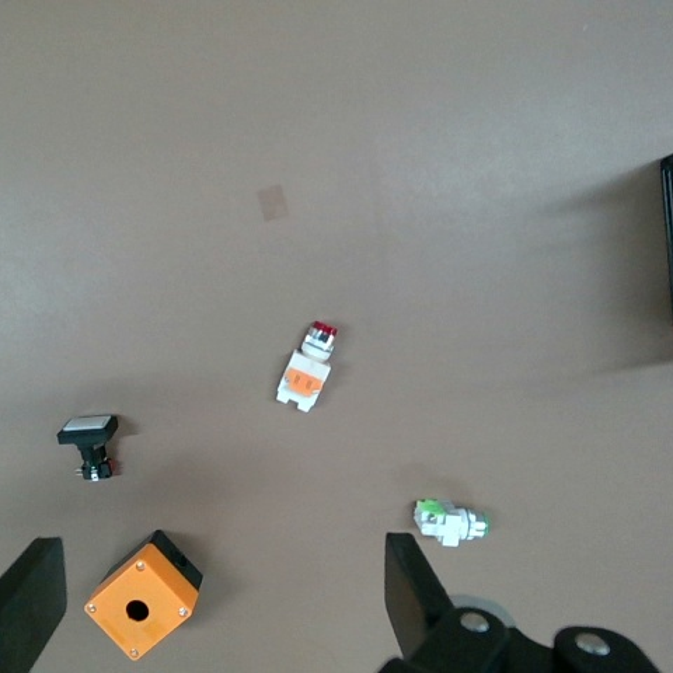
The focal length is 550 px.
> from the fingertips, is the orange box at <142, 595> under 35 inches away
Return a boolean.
true
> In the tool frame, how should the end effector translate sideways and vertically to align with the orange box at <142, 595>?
left 3.9 inches, down 7.7 inches
